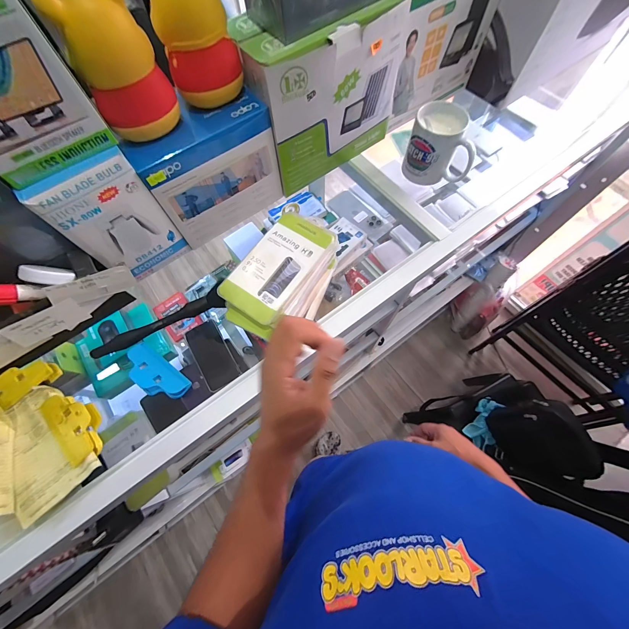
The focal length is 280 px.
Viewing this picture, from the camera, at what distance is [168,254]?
454 mm

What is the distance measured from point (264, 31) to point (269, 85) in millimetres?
74

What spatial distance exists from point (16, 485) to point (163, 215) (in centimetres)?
37.0

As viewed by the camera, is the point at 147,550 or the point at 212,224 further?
the point at 147,550

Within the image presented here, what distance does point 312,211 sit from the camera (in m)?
0.693

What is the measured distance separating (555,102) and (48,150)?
115.7cm

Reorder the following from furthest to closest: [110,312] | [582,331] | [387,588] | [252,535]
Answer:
[582,331] > [110,312] > [252,535] > [387,588]

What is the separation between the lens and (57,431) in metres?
0.355

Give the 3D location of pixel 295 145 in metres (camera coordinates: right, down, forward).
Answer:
(-0.028, -0.256, 0.432)

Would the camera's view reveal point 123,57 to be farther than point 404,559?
Yes

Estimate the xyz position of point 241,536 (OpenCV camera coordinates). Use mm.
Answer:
(-73, 220, 282)

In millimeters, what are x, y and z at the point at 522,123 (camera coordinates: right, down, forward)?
(647, -596, 884)

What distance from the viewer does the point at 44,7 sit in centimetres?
23.1

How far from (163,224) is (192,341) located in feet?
1.053

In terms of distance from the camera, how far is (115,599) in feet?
3.560

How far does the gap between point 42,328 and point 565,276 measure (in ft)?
5.337

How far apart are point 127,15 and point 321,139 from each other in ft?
0.855

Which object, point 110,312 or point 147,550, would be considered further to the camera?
point 147,550

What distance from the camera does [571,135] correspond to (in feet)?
2.551

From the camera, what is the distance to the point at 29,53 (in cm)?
23.1

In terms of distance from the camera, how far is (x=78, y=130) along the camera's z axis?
0.936 ft

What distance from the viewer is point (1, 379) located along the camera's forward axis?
382 millimetres

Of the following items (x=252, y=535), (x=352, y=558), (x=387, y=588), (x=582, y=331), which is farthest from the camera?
(x=582, y=331)
